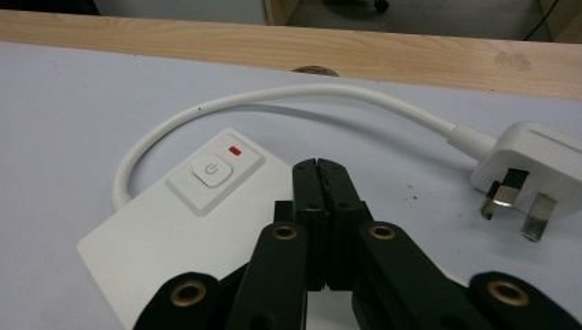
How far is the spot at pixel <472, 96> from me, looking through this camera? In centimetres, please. 18.1 cm
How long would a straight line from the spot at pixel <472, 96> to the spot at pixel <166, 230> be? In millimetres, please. 185 mm
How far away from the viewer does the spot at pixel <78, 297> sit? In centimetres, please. 13.0 cm
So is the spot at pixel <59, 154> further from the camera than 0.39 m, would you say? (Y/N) N
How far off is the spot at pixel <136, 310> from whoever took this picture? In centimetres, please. 10.1 cm
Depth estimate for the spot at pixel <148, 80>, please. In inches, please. 9.0 in
